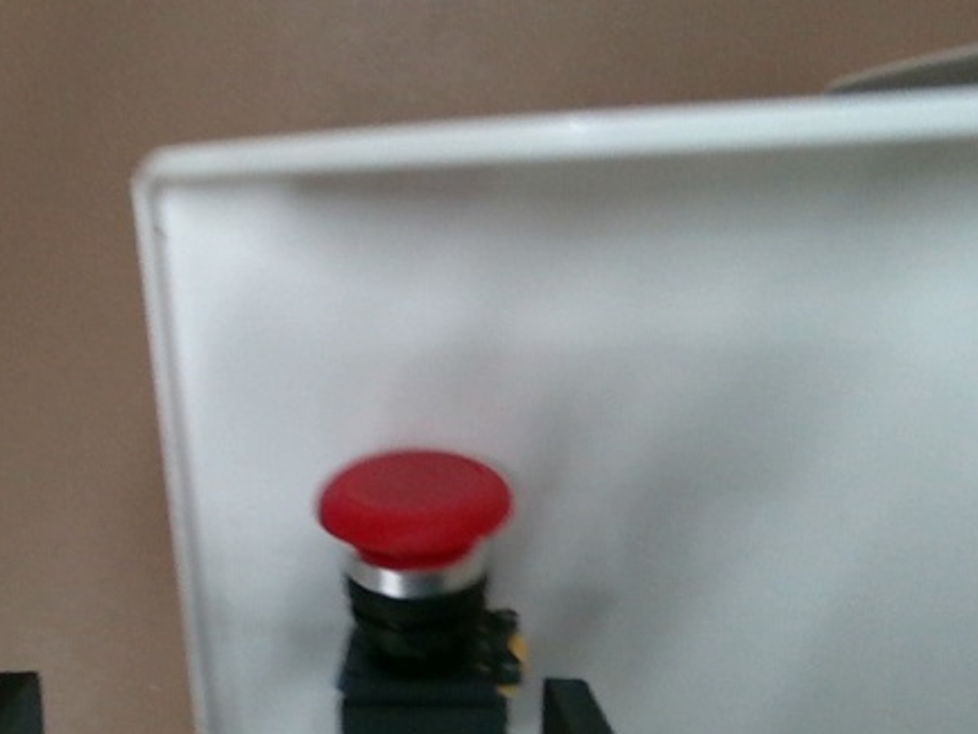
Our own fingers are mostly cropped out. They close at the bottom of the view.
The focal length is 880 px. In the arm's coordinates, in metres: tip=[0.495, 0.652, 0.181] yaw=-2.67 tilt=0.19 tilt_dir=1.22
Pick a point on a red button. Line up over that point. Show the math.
Red button: pixel (415, 619)
Going straight down, the gripper lands at: (342, 575)
Gap right in the image ~ 0.019 m
Gap up in the image ~ 0.005 m (measured parallel to the ground, though from here the point appears below the landing spot)
Image right, in the arm's axes = (cos(yaw), sin(yaw)) = (cos(-2.67), sin(-2.67)) = (-0.891, -0.454)
Image up, in the arm's axes = (-sin(yaw), cos(yaw)) = (0.454, -0.891)
Move = gap right * image right + gap up * image up = 0.019 * (-0.891, -0.454) + 0.005 * (0.454, -0.891) = (-0.015, -0.013) m
Goal = tip + move = (0.495, 0.652) + (-0.015, -0.013) = (0.480, 0.639) m
Distance to move = sqrt((-0.015)**2 + (-0.013)**2) = 0.01985 m
Lined up before the move (within 0.02 m)? 0.01985 < 0.02, so yes
